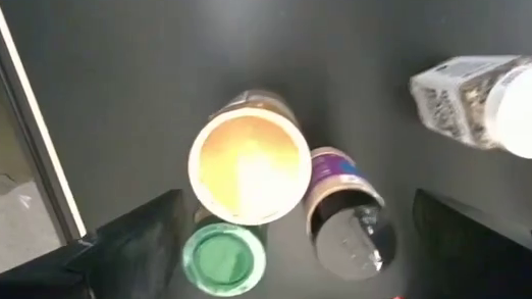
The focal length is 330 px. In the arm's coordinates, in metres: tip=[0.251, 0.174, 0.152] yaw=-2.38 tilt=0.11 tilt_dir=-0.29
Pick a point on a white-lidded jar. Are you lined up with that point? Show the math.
White-lidded jar: at (508, 106)
Where the gripper would land: (304, 159)
Gap right in the image ≈ 0.097 m
Gap up in the image ≈ 0.025 m
Image right, in the arm's axes = (cos(yaw), sin(yaw)) = (cos(-2.38), sin(-2.38)) = (-0.724, -0.690)
Image up, in the arm's axes = (-sin(yaw), cos(yaw)) = (0.690, -0.724)
Move = gap right · image right + gap up · image up = 0.097 · (-0.724, -0.690) + 0.025 · (0.690, -0.724) = (-0.053, -0.085) m
Goal = tip + move = (0.251, 0.174) + (-0.053, -0.085) = (0.198, 0.089) m
Length of the move = √((-0.053)² + (-0.085)²) = 0.100 m
Lined up (within 0.02 m)? 0.100 ≥ 0.02, so no
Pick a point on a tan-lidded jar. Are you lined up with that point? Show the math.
Tan-lidded jar: at (248, 167)
Where the gripper would land: (304, 159)
Gap right in the image ≈ -0.027 m
Gap up in the image ≈ -0.004 m
Image right, in the arm's axes = (cos(yaw), sin(yaw)) = (cos(-2.38), sin(-2.38)) = (-0.724, -0.690)
Image up, in the arm's axes = (-sin(yaw), cos(yaw)) = (0.690, -0.724)
Move = gap right · image right + gap up · image up = -0.027 · (-0.724, -0.690) + (-0.004) · (0.690, -0.724) = (0.017, 0.022) m
Goal = tip + move = (0.251, 0.174) + (0.017, 0.022) = (0.268, 0.196) m
Length of the move = √(0.017² + 0.022²) = 0.028 m
Lined up (within 0.02 m)? 0.028 ≥ 0.02, so no
